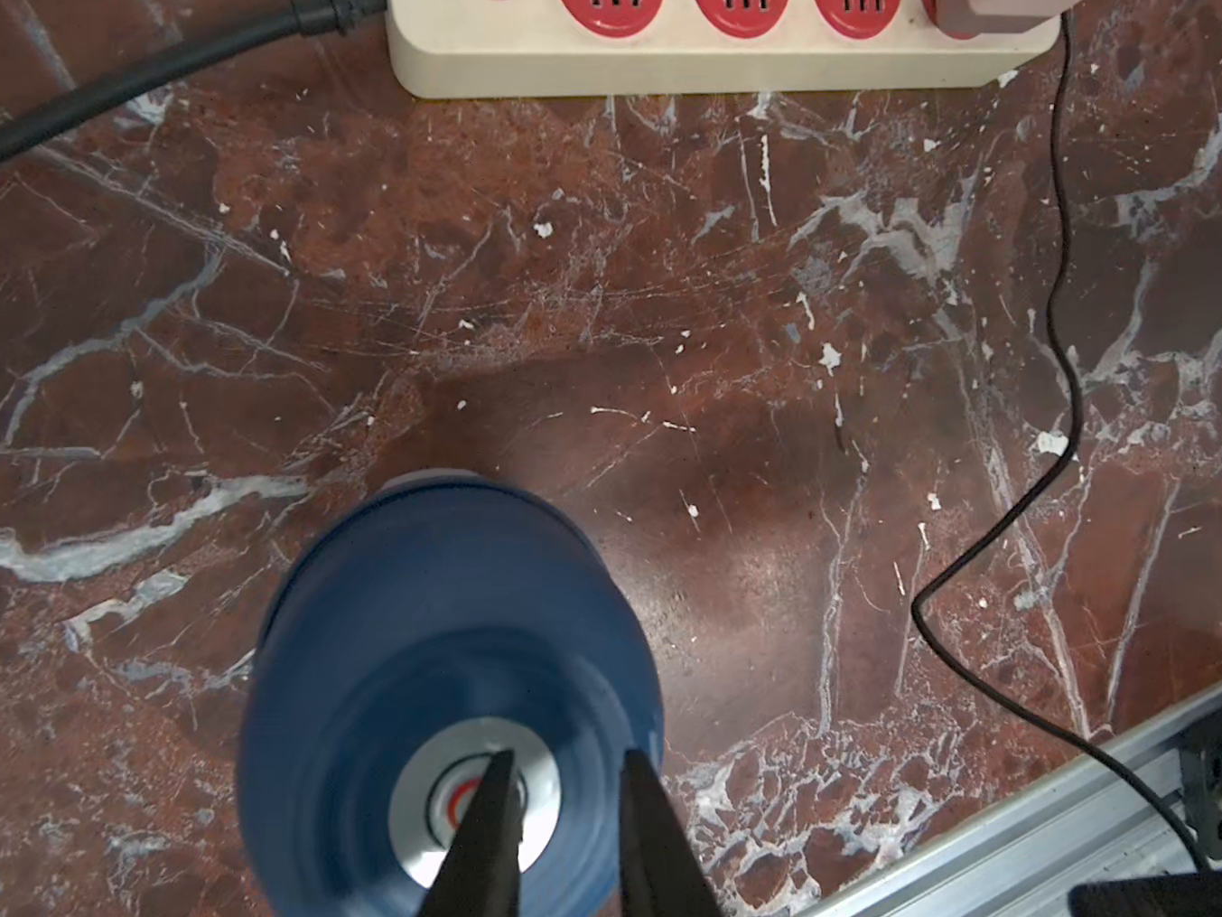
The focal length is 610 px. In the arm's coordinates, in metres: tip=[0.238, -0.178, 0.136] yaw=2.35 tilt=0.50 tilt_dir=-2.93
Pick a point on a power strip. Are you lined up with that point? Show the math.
Power strip: at (544, 1)
Where the gripper would land: (549, 743)
Gap right in the picture ≈ 0.022 m
Gap up in the picture ≈ 0.167 m
Picture right, in the arm's axes = (cos(yaw), sin(yaw)) = (cos(2.35), sin(2.35)) = (-0.703, 0.711)
Picture up, in the arm's axes = (-sin(yaw), cos(yaw)) = (-0.711, -0.703)
Move = gap right × picture right + gap up × picture up = 0.022 × (-0.703, 0.711) + 0.167 × (-0.711, -0.703) = (-0.134, -0.102) m
Target = tip + move = (0.238, -0.178) + (-0.134, -0.102) = (0.104, -0.280) m
Distance to move = √((-0.134)² + (-0.102)²) = 0.168 m
Lined up (within 0.02 m)? 0.168 ≥ 0.02, so no
